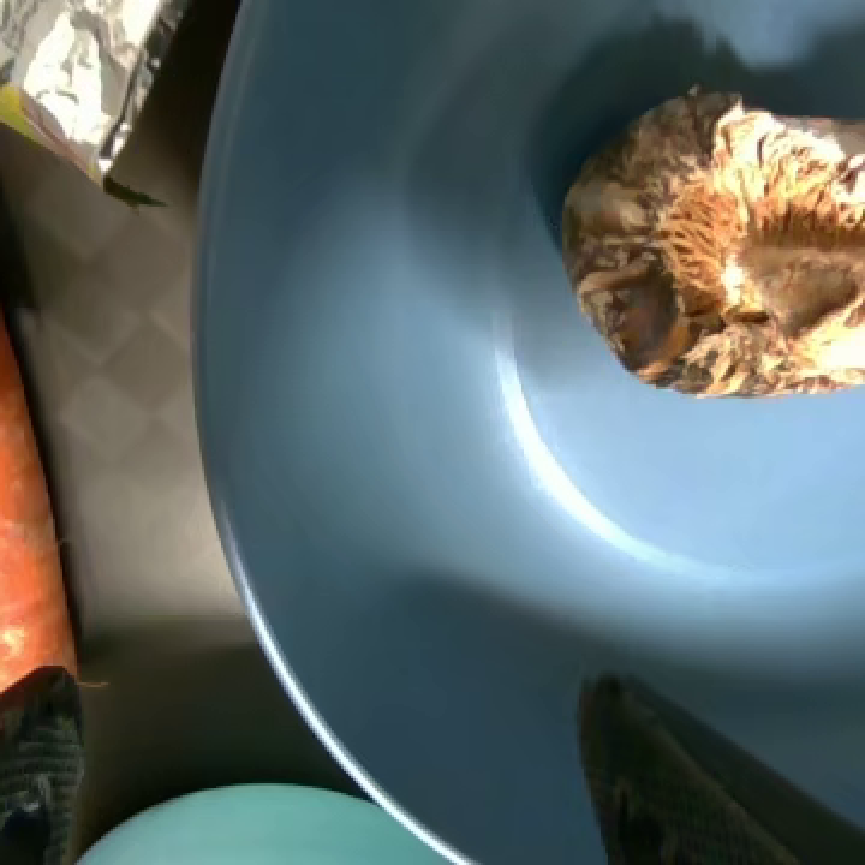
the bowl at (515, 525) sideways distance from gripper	3.4 centimetres to the right
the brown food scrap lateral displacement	6.3 centimetres to the right
